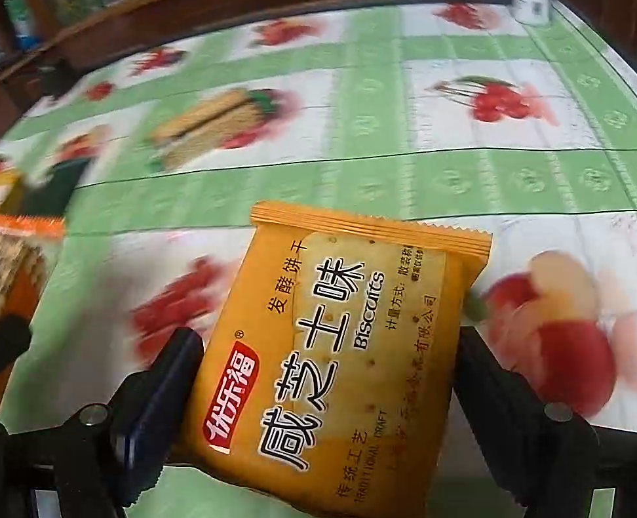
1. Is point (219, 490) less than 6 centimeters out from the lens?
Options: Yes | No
No
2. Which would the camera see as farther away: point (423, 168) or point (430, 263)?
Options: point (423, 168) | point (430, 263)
point (423, 168)
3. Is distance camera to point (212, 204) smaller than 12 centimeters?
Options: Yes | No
No
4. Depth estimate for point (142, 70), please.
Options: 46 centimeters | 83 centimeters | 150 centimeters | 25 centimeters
46 centimeters
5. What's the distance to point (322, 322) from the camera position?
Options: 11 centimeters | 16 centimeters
11 centimeters
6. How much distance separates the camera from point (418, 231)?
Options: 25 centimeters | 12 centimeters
12 centimeters
